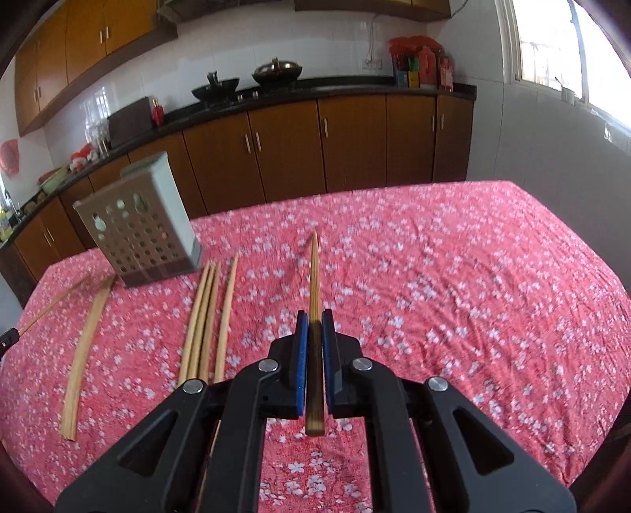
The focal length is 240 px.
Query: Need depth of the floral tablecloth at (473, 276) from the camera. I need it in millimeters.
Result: 232
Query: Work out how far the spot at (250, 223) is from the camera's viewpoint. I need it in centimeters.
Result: 35.6
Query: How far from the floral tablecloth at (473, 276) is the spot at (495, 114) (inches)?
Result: 65.3
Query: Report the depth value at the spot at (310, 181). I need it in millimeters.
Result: 1442
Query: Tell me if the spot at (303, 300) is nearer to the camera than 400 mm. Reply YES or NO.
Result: YES.
